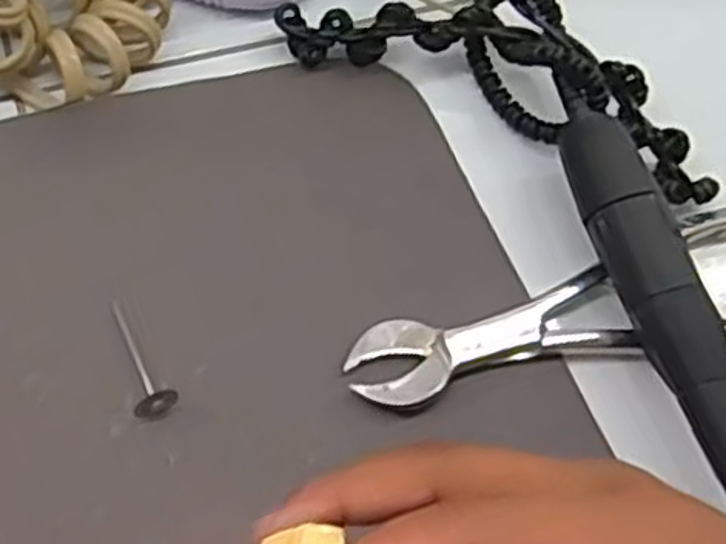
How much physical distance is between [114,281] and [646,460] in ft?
0.650

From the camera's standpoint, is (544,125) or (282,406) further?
(544,125)

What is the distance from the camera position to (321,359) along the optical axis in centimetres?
33.8

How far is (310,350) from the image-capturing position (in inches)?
13.32

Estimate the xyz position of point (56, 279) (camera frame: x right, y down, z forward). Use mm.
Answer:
(-113, 3, 330)

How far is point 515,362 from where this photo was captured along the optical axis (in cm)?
35.3

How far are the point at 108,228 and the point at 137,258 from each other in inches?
0.67

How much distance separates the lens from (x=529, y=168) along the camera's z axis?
0.389 m

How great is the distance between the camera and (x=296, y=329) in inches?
13.43

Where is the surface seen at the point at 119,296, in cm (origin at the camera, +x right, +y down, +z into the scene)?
(-9.0, 0.9, 33.3)

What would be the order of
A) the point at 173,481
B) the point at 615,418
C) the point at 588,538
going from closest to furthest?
the point at 588,538 < the point at 173,481 < the point at 615,418

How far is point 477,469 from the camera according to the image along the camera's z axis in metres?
0.249

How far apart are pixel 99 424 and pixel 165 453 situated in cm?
2.5

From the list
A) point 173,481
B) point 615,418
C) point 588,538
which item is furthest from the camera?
point 615,418

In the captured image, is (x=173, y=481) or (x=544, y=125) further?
(x=544, y=125)

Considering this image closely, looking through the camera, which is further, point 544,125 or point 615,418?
point 544,125

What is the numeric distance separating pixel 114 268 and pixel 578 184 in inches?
7.00

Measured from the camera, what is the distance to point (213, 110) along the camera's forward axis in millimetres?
376

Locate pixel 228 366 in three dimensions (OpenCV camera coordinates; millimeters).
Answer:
(-49, 33, 331)

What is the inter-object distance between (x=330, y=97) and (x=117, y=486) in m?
0.181

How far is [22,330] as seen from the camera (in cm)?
31.8

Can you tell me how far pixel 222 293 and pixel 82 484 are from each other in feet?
0.278

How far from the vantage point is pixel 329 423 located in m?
0.329
